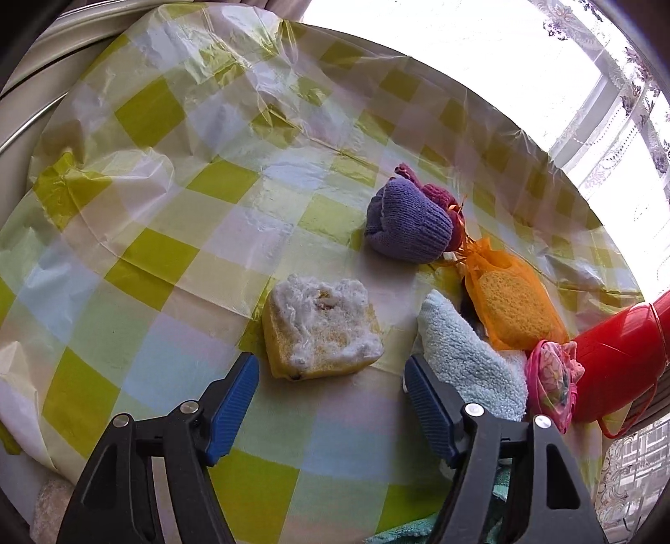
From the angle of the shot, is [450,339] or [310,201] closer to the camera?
[450,339]

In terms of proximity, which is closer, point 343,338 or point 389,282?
point 343,338

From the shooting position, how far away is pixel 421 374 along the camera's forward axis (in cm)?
9.6

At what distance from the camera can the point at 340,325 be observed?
14.1 centimetres

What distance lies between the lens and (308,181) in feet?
0.803

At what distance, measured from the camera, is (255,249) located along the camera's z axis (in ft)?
0.600

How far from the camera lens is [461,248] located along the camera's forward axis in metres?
0.226

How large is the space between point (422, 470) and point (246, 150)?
32.5 centimetres

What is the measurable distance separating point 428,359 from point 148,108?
289 mm

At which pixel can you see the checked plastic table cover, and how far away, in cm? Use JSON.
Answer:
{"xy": [168, 251], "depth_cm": 15.8}

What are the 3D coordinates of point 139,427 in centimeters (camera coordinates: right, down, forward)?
(-6.7, 4.8, 6.2)

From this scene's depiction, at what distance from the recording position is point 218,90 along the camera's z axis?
19.0 centimetres

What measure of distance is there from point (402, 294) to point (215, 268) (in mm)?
145

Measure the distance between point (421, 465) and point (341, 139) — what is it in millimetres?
360

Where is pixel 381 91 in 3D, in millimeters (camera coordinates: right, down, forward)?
(82, -317, 319)

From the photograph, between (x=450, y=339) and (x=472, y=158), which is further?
(x=472, y=158)

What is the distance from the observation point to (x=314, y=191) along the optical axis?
0.240 meters

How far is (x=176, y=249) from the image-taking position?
16.1 centimetres
